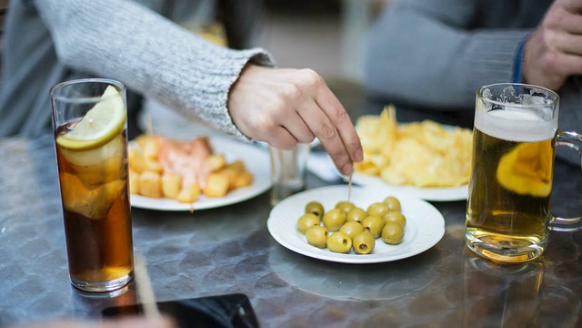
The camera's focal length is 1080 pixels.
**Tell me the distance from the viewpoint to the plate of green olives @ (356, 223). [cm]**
91.8 centimetres

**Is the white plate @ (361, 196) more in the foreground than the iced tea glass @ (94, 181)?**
no

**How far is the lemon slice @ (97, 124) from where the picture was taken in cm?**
81.3 centimetres

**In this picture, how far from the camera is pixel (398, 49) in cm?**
136.2 centimetres

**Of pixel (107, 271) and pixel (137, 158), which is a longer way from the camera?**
pixel (137, 158)

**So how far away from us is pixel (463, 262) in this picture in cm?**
90.2 centimetres

